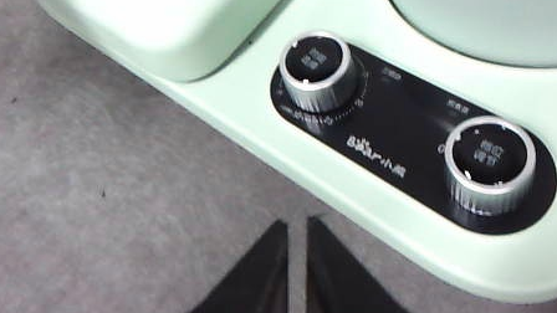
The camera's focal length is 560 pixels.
Determine whether the dial near 316,62 is narrower than 2 centimeters.
Answer: no
Estimate depth: the dial near 316,62. (Unit: centimetres) Number only.
Answer: 24.9
